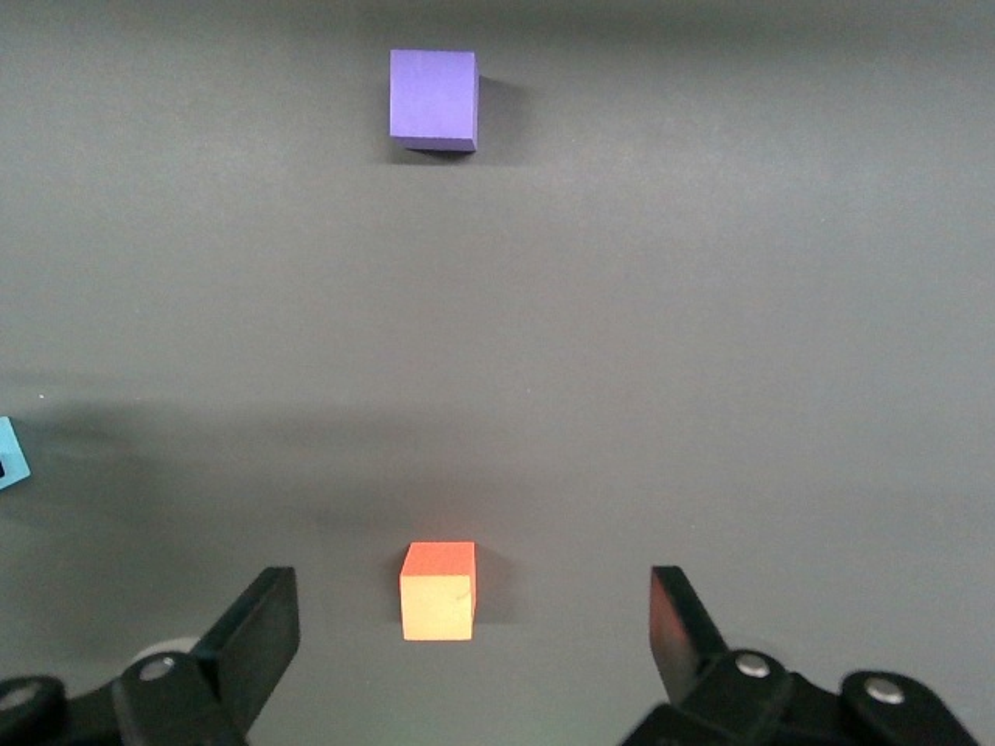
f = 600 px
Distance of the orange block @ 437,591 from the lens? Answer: Roughly 51.5 centimeters.
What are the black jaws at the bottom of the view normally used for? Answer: They are used for gripping and picking up objects.
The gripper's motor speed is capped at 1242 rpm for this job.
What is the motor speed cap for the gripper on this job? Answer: The gripper's motor speed is capped at 1242 rpm.
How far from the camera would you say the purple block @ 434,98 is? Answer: I'd estimate 43.5 centimeters.
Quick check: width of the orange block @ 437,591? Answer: 6.5 centimeters or so.
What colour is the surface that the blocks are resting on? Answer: The surface is grey.
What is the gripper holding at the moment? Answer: Nothing
